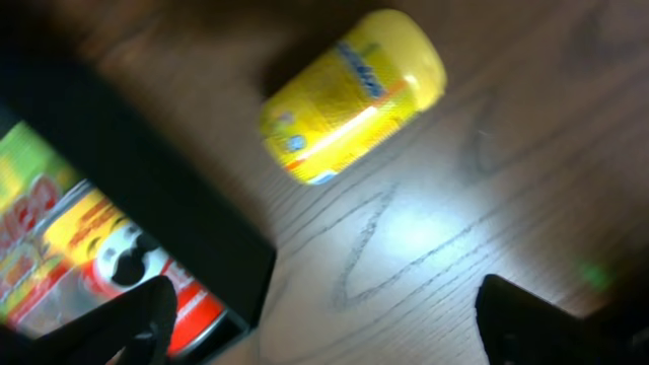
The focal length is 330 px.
How long is it, the container near (372, 82) (centimetres)?
9.4 cm

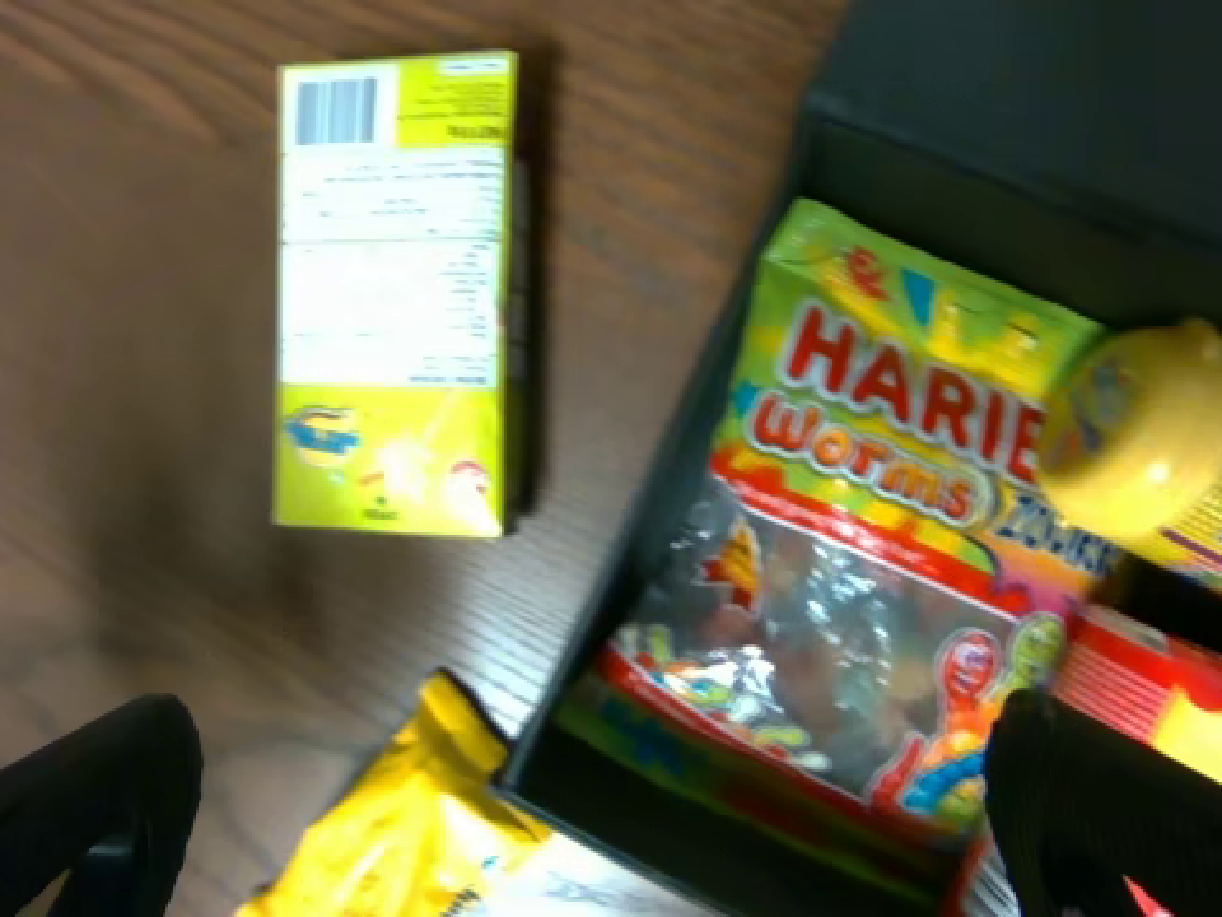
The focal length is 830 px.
How long is it, the box near (398, 126) (centimetres)?
14.3 cm

